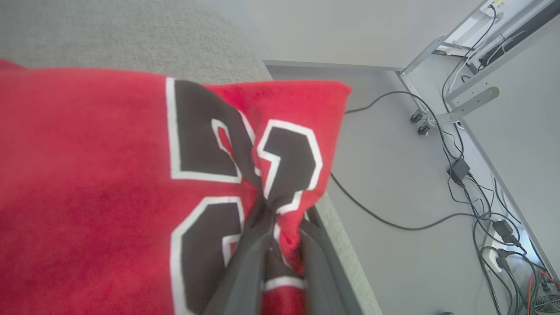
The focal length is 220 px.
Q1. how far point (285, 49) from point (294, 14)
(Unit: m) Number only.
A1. 0.095

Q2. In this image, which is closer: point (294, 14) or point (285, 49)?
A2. point (294, 14)

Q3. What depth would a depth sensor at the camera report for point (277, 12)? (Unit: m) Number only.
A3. 0.494

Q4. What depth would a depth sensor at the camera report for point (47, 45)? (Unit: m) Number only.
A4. 0.143

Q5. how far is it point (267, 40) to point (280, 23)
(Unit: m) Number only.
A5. 0.051

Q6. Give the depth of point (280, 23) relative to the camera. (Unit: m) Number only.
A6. 0.522

